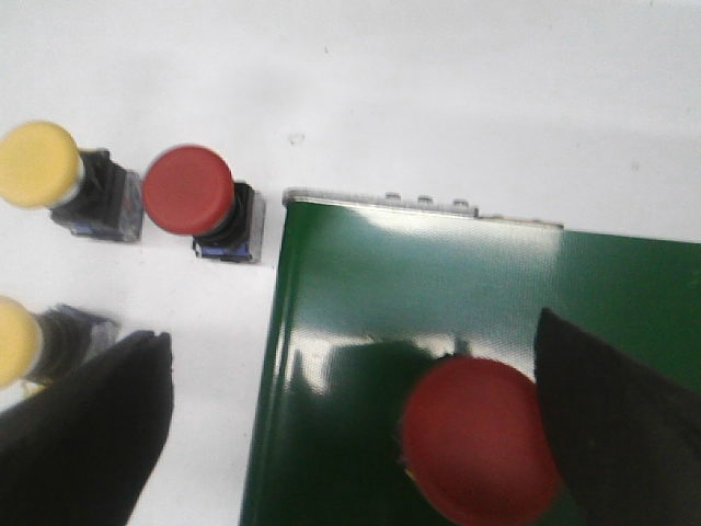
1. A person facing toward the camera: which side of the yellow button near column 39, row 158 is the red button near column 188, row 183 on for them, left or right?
left
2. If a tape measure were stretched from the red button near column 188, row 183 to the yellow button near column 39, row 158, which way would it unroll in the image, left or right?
left
